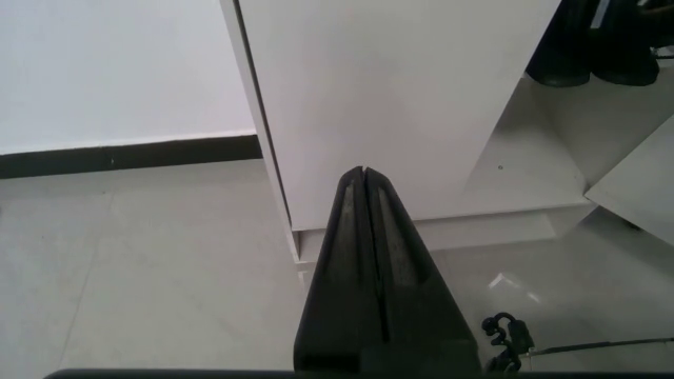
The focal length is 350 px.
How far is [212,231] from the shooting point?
1.887ft

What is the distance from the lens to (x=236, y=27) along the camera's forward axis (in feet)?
0.71

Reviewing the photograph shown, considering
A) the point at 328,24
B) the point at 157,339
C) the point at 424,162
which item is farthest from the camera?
the point at 157,339

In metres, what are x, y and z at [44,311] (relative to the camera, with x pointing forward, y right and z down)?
(0.509, -0.424, 0.172)

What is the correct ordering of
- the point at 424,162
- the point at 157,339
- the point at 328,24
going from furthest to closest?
the point at 157,339 → the point at 424,162 → the point at 328,24

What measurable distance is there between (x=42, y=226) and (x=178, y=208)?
224mm

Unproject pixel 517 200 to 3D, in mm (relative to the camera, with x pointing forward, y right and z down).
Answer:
(456, 246, 8)

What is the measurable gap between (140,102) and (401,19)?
0.47 m

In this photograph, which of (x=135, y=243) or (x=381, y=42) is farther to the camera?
(x=135, y=243)

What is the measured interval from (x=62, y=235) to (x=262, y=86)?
52.6 cm

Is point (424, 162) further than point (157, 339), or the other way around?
point (157, 339)

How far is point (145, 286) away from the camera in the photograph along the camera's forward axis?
527 millimetres

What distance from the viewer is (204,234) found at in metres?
0.57

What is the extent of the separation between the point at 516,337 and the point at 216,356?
0.42m

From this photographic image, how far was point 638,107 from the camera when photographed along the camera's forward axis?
37.3 cm

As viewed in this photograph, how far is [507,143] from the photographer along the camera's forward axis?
500mm

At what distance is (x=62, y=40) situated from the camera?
45.2cm

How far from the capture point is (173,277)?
1.755ft

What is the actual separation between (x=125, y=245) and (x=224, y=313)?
208mm

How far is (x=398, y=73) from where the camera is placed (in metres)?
0.26

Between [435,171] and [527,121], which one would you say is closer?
[435,171]

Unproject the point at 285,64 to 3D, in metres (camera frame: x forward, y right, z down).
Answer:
(0.245, -0.033, -0.092)

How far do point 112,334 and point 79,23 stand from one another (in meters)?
0.42
